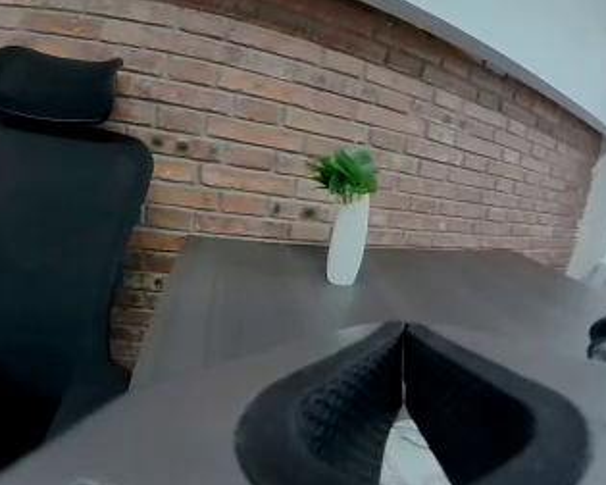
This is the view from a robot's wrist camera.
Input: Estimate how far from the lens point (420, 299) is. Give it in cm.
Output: Roughly 60.9 centimeters.
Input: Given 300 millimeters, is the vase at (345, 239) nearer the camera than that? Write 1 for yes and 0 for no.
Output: 0
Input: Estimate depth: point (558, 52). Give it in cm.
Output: Roughly 60.5 centimeters.
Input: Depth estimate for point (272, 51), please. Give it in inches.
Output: Roughly 25.2 inches.
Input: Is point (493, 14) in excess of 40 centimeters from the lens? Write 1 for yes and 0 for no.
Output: 1
